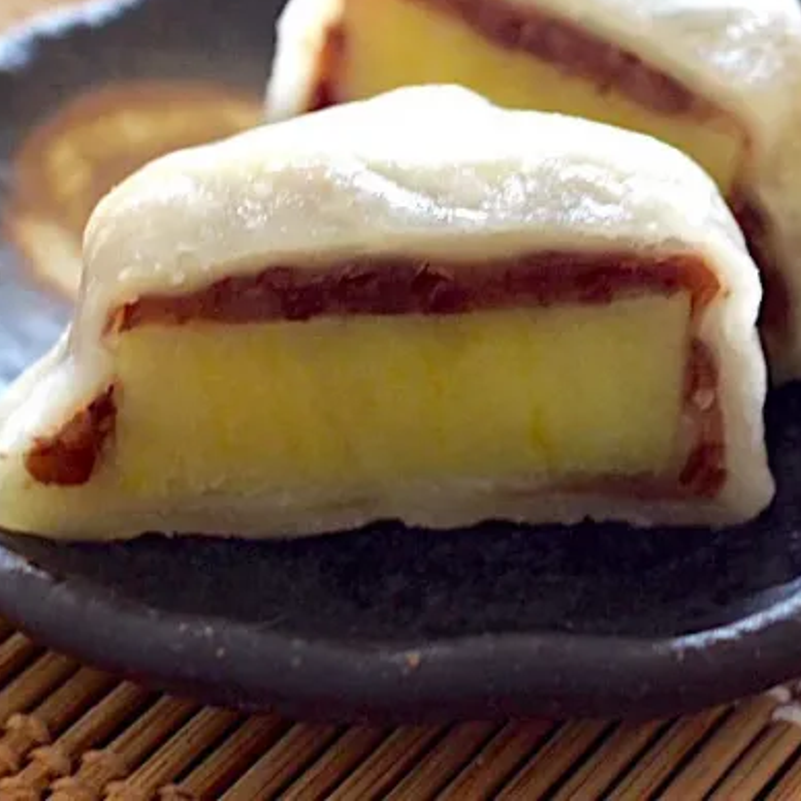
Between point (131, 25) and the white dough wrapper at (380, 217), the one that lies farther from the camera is point (131, 25).
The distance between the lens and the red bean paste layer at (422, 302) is 29.5 centimetres.
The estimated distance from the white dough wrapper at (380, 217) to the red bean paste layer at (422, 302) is 0.9 centimetres.
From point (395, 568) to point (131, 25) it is 8.7 centimetres.
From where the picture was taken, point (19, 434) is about 28.9 centimetres away.
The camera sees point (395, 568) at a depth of 29.5 centimetres.
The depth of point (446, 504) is 30.0 centimetres.
